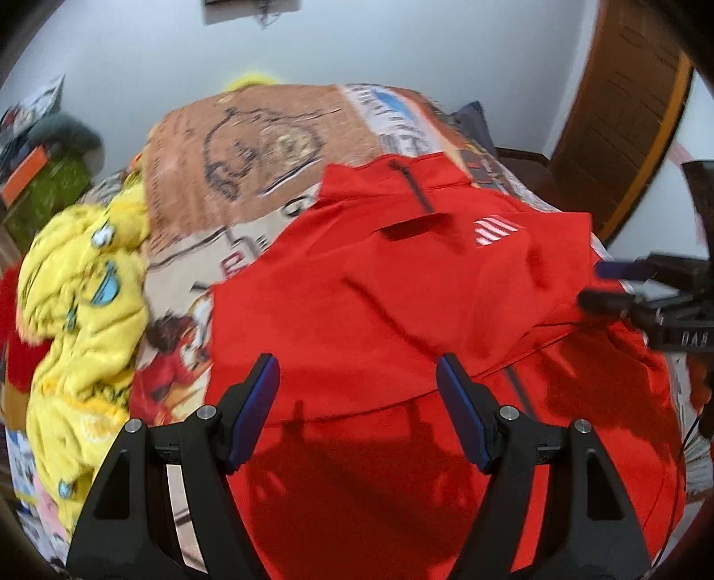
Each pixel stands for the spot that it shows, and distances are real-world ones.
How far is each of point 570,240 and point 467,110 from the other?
4.148 feet

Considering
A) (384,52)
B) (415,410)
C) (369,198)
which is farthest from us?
(384,52)

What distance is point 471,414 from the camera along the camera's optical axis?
73 mm

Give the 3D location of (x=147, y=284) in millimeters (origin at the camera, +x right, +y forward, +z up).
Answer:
(-298, 302, 4)

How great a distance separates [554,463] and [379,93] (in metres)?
0.667

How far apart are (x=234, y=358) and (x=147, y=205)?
0.296 meters

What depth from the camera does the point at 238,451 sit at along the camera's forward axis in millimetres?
68

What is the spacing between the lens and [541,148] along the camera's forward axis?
1.603 meters

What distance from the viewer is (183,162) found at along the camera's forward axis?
1.078ft

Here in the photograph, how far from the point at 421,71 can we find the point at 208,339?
1459 mm

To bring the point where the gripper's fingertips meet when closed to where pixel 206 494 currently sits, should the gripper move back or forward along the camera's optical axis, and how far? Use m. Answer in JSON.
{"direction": "back", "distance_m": 0.086}

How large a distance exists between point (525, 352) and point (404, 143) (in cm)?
36.4

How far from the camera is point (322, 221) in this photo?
13.05 inches

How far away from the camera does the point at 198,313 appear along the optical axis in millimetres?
296

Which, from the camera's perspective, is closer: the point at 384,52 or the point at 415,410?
the point at 415,410

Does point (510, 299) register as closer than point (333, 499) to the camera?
No

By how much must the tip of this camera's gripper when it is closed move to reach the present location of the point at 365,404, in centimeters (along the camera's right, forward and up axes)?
(0.5, 4.8, -4.6)

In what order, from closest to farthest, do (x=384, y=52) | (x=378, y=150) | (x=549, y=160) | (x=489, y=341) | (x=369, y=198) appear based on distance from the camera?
(x=489, y=341), (x=369, y=198), (x=378, y=150), (x=384, y=52), (x=549, y=160)

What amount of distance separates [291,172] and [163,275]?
258 millimetres

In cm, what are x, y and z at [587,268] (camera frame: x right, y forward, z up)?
(29.4, 26.3, 2.5)

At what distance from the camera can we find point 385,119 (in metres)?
0.432

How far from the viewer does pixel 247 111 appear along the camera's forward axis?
16.22 inches

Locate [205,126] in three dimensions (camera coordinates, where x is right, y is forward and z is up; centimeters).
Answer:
(-26.1, 35.4, 27.4)

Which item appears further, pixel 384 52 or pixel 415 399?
pixel 384 52

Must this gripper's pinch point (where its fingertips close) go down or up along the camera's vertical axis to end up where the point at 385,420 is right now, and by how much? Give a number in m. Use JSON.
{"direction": "down", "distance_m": 0.056}

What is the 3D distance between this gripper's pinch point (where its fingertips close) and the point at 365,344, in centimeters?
8.1

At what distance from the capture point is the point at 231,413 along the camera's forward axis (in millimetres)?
77
